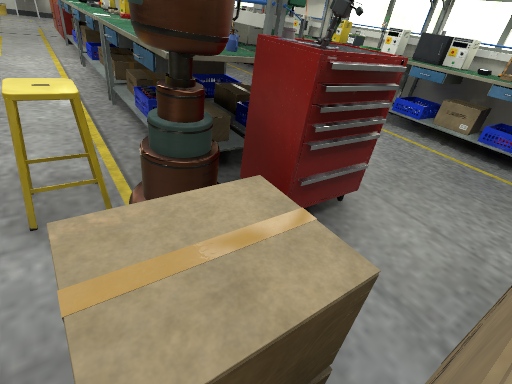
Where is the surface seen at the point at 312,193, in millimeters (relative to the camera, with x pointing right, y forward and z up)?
(330, 1673, -9)

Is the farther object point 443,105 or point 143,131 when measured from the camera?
point 443,105

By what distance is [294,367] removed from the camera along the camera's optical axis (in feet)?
1.757

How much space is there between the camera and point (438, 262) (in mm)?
1647

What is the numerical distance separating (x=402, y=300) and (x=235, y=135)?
5.370ft

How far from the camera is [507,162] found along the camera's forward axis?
333.1 centimetres

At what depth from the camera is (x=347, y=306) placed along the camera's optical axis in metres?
0.535

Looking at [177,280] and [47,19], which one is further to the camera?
[47,19]

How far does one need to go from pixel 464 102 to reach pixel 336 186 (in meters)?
2.858

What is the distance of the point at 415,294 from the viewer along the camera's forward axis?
141.7cm

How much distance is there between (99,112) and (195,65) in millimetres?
1537

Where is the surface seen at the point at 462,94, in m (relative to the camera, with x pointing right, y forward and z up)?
(2.709, 3.761, 1.279)

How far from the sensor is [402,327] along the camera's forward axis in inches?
49.07

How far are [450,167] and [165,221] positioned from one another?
3227 millimetres

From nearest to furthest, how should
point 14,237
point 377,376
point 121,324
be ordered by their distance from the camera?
1. point 121,324
2. point 377,376
3. point 14,237

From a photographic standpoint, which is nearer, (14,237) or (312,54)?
(312,54)

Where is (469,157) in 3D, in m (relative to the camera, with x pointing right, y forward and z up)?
(2.451, 3.293, 0.396)

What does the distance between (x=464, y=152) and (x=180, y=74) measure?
358.3cm

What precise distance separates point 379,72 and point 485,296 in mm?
1269

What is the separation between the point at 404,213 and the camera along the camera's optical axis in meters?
2.052

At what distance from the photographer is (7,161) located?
6.259 feet

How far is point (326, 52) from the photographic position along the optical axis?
46.81 inches

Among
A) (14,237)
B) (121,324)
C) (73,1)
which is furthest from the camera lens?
(73,1)
